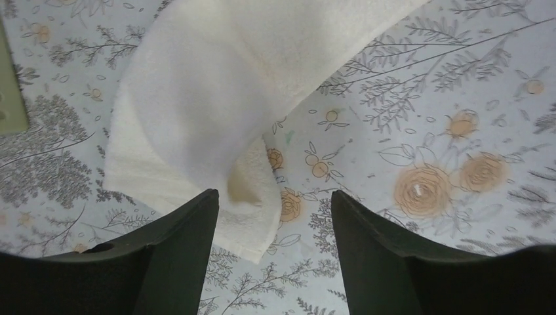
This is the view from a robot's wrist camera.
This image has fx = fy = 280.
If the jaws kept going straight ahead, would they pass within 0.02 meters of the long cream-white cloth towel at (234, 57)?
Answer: no
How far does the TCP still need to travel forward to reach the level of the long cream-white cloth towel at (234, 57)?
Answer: 100 millimeters
